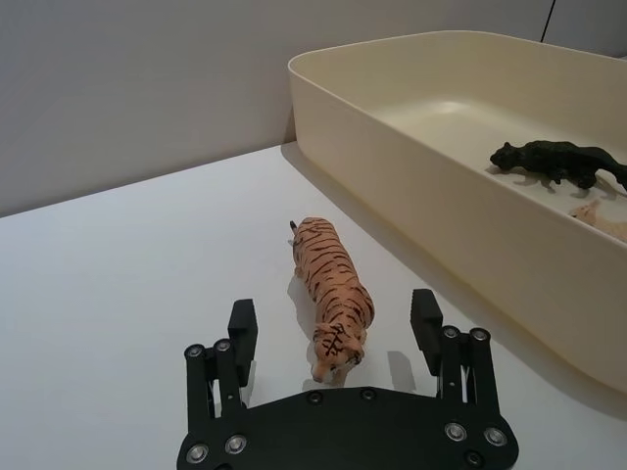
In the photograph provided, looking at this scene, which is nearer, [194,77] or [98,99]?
[98,99]

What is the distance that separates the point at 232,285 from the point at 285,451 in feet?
0.44

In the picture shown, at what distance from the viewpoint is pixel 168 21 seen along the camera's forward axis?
0.875 feet

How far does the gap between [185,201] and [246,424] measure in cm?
20.9

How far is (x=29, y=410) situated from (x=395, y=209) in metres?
0.23

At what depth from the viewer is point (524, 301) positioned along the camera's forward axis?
0.20 meters

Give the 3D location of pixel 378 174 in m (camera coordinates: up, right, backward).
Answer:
(0.042, 0.045, -0.262)

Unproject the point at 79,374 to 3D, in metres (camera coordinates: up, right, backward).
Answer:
(-0.065, -0.110, -0.181)

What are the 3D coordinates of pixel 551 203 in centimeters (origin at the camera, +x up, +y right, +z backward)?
(2.6, 18.9, -30.2)

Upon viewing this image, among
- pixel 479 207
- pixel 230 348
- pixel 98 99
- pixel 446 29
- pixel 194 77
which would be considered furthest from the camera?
pixel 446 29

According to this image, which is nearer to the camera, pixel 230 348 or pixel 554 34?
pixel 230 348

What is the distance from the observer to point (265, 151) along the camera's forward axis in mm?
356

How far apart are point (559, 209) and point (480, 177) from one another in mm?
156

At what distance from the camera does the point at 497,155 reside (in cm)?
33.5

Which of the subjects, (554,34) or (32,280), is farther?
(554,34)

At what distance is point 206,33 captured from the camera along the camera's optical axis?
285 millimetres

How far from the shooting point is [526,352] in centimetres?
20.6

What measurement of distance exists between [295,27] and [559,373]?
308mm

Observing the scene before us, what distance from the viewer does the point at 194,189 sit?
0.30m

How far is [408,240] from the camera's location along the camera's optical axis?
0.881ft

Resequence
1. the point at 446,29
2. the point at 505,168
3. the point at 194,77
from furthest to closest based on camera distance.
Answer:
1. the point at 446,29
2. the point at 505,168
3. the point at 194,77

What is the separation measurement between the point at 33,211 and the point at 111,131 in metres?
0.08

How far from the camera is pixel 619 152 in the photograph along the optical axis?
341mm
